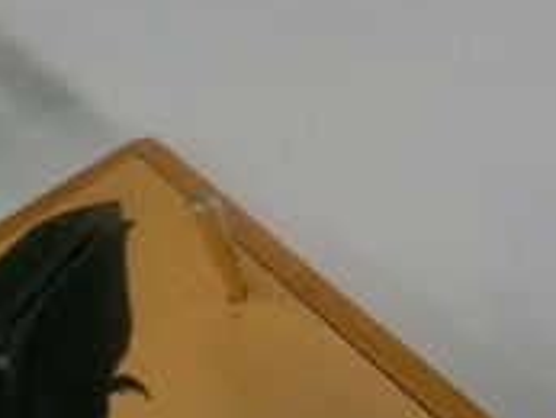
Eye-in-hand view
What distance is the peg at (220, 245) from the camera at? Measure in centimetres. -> From where the picture was taken, the peg at (220, 245) is about 18.4 cm away.
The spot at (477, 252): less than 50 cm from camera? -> Yes
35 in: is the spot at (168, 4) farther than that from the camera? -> No
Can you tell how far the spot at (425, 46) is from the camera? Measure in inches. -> The z-distance from the camera to the spot at (425, 46) is 12.1 in.
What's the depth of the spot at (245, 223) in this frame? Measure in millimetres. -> Along the camera's viewing axis, the spot at (245, 223) is 221 mm out.
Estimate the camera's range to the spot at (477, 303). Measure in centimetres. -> From where the picture was taken, the spot at (477, 303) is about 21.0 cm away.
